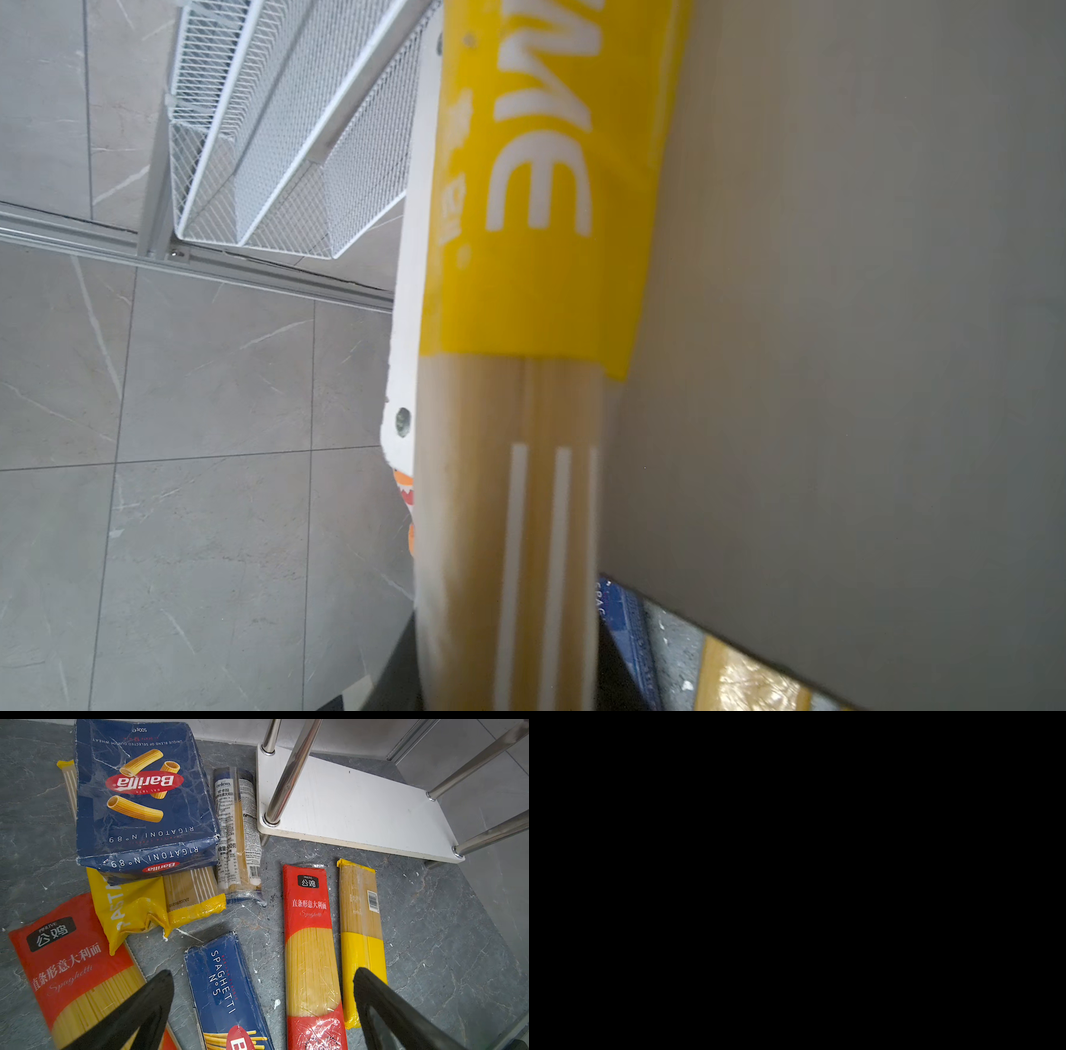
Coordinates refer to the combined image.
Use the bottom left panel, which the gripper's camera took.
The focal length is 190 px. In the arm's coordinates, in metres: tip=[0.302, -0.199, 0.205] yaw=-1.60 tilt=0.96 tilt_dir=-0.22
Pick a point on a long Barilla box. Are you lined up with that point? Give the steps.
Long Barilla box: at (226, 991)
Spot straight below the gripper: (229, 978)
Gap right in the picture ≈ -0.003 m
Gap up in the picture ≈ -0.013 m
Picture right, in the arm's axes = (cos(yaw), sin(yaw)) = (cos(-1.60), sin(-1.60)) = (-0.029, -1.000)
Picture up, in the arm's axes = (-sin(yaw), cos(yaw)) = (1.000, -0.029)
Move = gap right × picture right + gap up × picture up = -0.003 × (-0.029, -1.000) + (-0.013) × (1.000, -0.029) = (-0.013, 0.003) m
Target = tip + move = (0.302, -0.199) + (-0.013, 0.003) = (0.289, -0.196) m
Distance to move = √((-0.013)² + 0.003²) = 0.013 m
Lined up (within 0.02 m)? 0.013 < 0.02, so yes
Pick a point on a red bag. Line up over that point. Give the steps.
Red bag: at (310, 947)
Spot straight below the gripper: (229, 978)
Gap right in the picture ≈ 0.125 m
Gap up in the picture ≈ 0.038 m
Picture right, in the arm's axes = (cos(yaw), sin(yaw)) = (cos(-1.60), sin(-1.60)) = (-0.029, -1.000)
Picture up, in the arm's axes = (-sin(yaw), cos(yaw)) = (1.000, -0.029)
Move = gap right × picture right + gap up × picture up = 0.125 × (-0.029, -1.000) + 0.038 × (1.000, -0.029) = (0.034, -0.126) m
Target = tip + move = (0.302, -0.199) + (0.034, -0.126) = (0.336, -0.325) m
Distance to move = √(0.034² + (-0.126)²) = 0.131 m
Lined up before moving (within 0.02 m)? 0.131 ≥ 0.02, so no
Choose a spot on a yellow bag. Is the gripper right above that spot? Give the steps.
Yellow bag: at (360, 925)
Spot straight below the gripper: (229, 978)
Gap right in the picture ≈ 0.226 m
Gap up in the picture ≈ 0.077 m
Picture right, in the arm's axes = (cos(yaw), sin(yaw)) = (cos(-1.60), sin(-1.60)) = (-0.029, -1.000)
Picture up, in the arm's axes = (-sin(yaw), cos(yaw)) = (1.000, -0.029)
Move = gap right × picture right + gap up × picture up = 0.226 × (-0.029, -1.000) + 0.077 × (1.000, -0.029) = (0.070, -0.228) m
Target = tip + move = (0.302, -0.199) + (0.070, -0.228) = (0.372, -0.427) m
Distance to move = √(0.070² + (-0.228)²) = 0.239 m
Lined up (within 0.02 m)? 0.239 ≥ 0.02, so no
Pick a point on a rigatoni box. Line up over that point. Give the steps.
Rigatoni box: at (144, 793)
Spot straight below the gripper: (229, 978)
Gap right in the picture ≈ -0.128 m
Gap up in the picture ≈ 0.192 m
Picture right, in the arm's axes = (cos(yaw), sin(yaw)) = (cos(-1.60), sin(-1.60)) = (-0.029, -1.000)
Picture up, in the arm's axes = (-sin(yaw), cos(yaw)) = (1.000, -0.029)
Move = gap right × picture right + gap up × picture up = -0.128 × (-0.029, -1.000) + 0.192 × (1.000, -0.029) = (0.196, 0.122) m
Target = tip + move = (0.302, -0.199) + (0.196, 0.122) = (0.498, -0.077) m
Distance to move = √(0.196² + 0.122²) = 0.231 m
Lined up before moving (within 0.02 m)? 0.231 ≥ 0.02, so no
